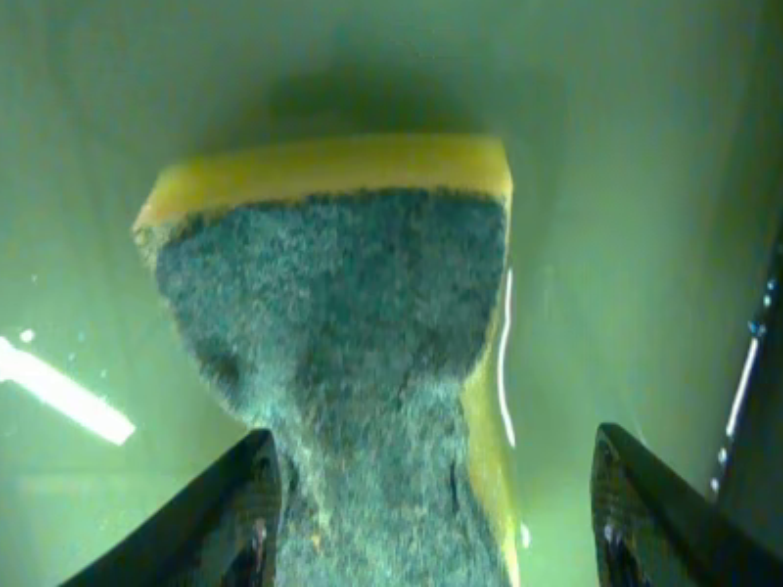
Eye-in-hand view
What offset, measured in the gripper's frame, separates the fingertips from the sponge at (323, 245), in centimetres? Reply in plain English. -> 1.5cm left, 3.3cm up and 0.6cm forward to reach the sponge at (323, 245).
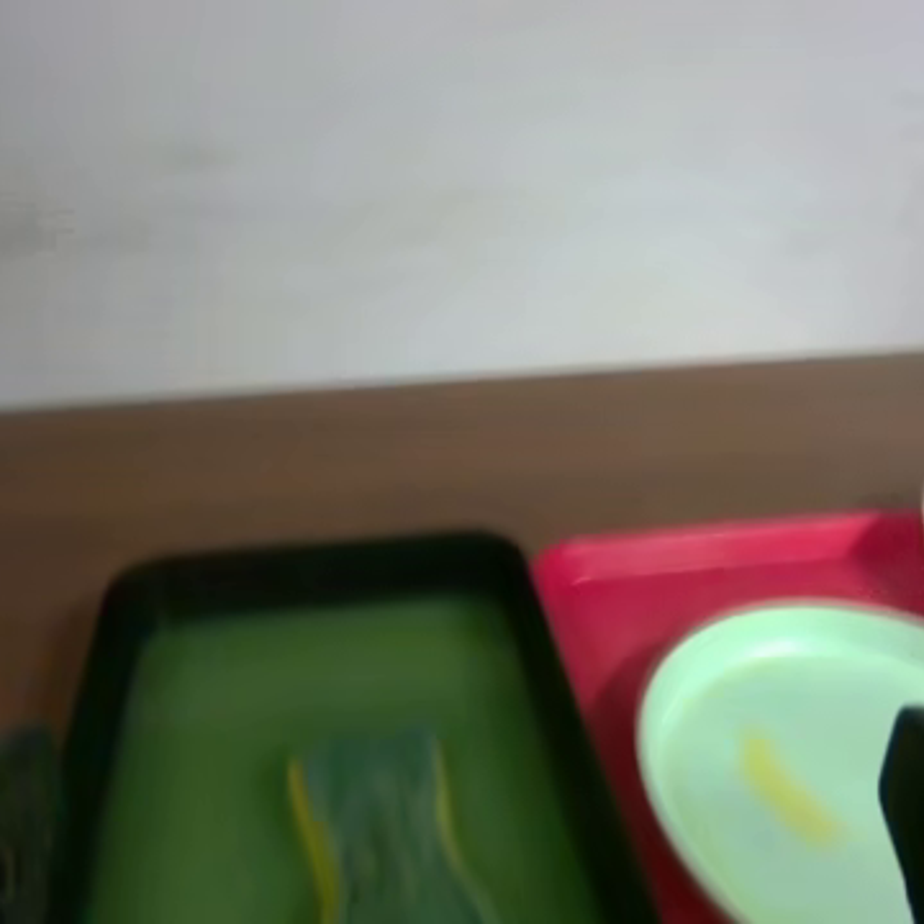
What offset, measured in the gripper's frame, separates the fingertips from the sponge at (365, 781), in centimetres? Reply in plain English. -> 4.1cm left, 15.8cm down and 14.3cm forward to reach the sponge at (365, 781).
